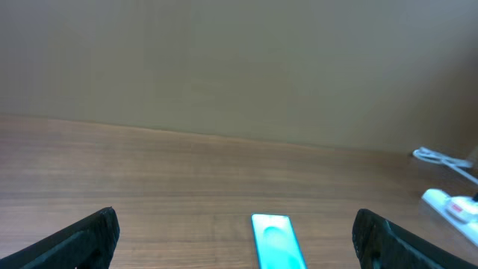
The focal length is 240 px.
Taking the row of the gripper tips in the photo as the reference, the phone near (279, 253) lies below it.
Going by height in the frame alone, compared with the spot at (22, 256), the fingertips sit higher.
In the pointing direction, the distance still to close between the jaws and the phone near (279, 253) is 17.5 centimetres.
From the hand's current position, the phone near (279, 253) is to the right.
